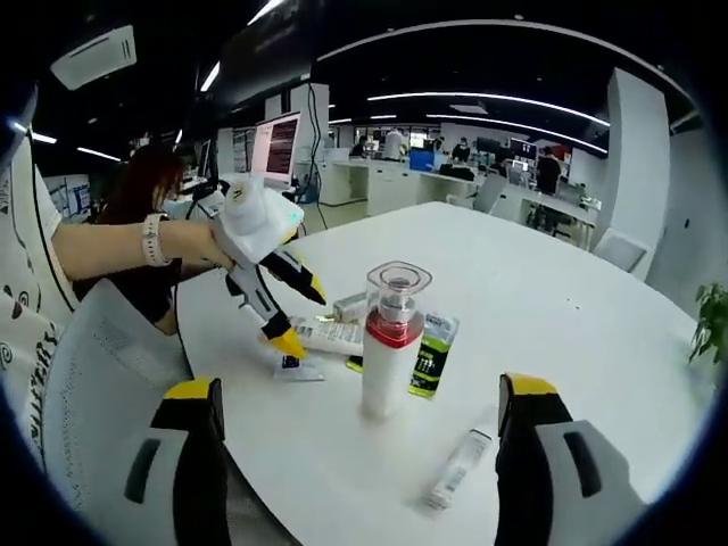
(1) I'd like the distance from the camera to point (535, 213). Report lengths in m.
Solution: It's roughly 2.499 m from the lens.
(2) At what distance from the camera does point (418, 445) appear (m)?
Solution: 0.193 m or so.
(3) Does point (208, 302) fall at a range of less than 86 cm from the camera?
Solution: Yes.
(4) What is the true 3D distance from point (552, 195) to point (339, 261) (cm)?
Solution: 406.2 cm
